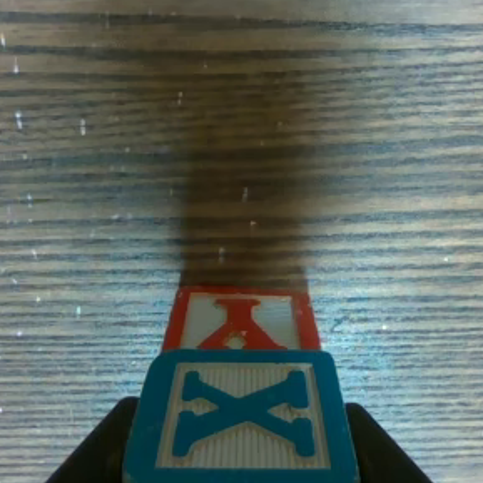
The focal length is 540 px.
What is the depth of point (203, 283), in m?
0.12
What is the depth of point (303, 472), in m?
0.07
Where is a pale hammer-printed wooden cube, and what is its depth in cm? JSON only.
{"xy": [239, 442], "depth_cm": 7.2}
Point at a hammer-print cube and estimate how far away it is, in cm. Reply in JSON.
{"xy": [224, 316], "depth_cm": 11.1}
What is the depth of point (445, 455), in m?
0.14
